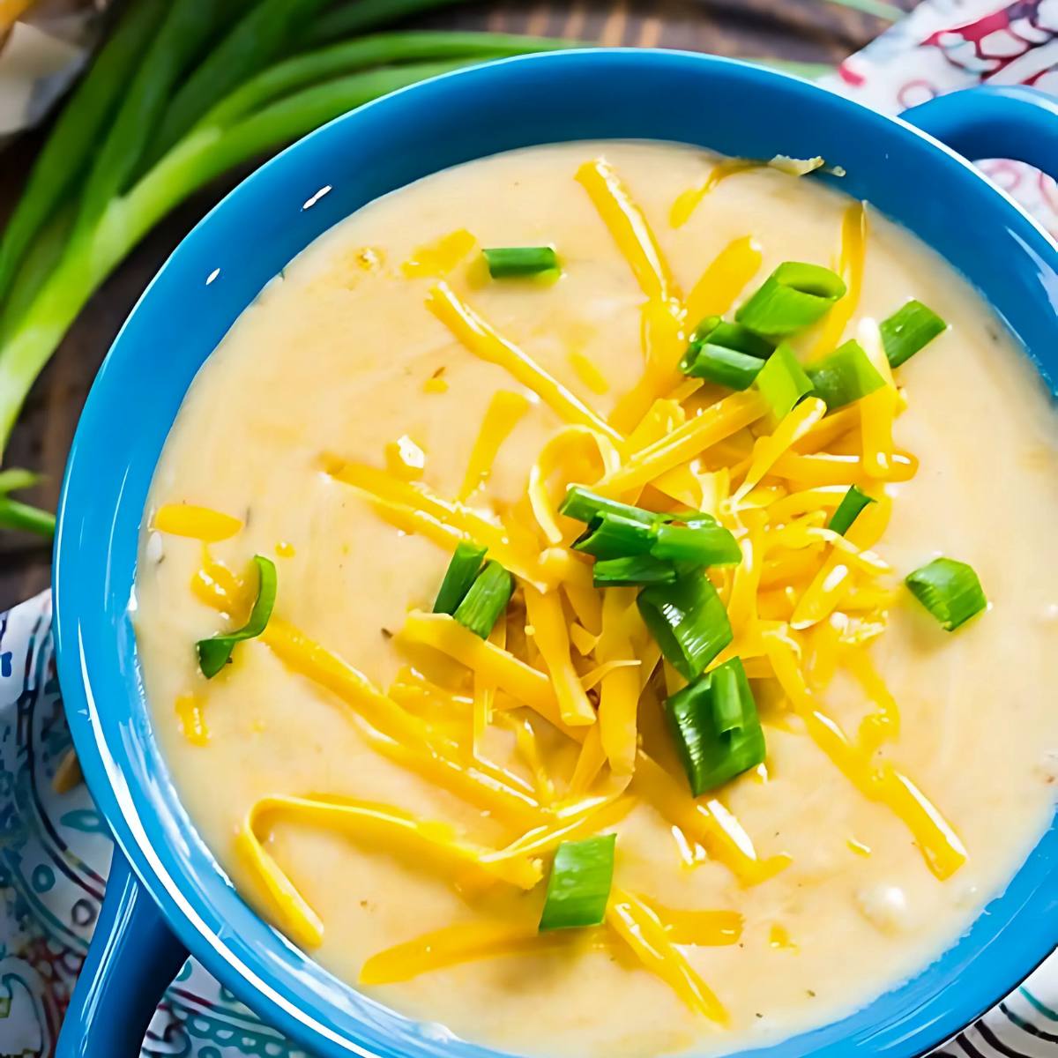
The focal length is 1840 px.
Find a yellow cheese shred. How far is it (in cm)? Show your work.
Location: (377, 836)
Edges: (238, 851), (536, 863)
Size in the image = √((536 - 238)² + (863 - 851)²) = 298 px
Real size ≈ 3.6 cm
Distance = focal length · real size / size in the image = 1840 · 3.6 / 298 = 22.2 cm
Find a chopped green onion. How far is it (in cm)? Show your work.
Location: (716, 726)
Edges: (712, 788), (721, 665)
Size in the image = √((721 - 712)² + (788 - 665)²) = 123 px
Real size ≈ 1.5 cm
Distance = focal length · real size / size in the image = 1840 · 1.5 / 123 = 22.4 cm
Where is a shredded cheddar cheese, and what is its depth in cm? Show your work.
Location: (195, 523)
Edges: (153, 517), (240, 528)
Size in the image = √((240 - 153)² + (528 - 517)²) = 88 px
Real size ≈ 1.1 cm
Distance = focal length · real size / size in the image = 1840 · 1.1 / 88 = 23.0 cm
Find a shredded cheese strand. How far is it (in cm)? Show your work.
Location: (511, 360)
Edges: (428, 294), (619, 443)
Size in the image = √((619 - 428)² + (443 - 294)²) = 242 px
Real size ≈ 3.0 cm
Distance = focal length · real size / size in the image = 1840 · 3.0 / 242 = 22.8 cm
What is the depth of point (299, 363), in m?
0.23
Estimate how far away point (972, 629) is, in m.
0.22
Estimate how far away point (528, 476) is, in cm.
22.6
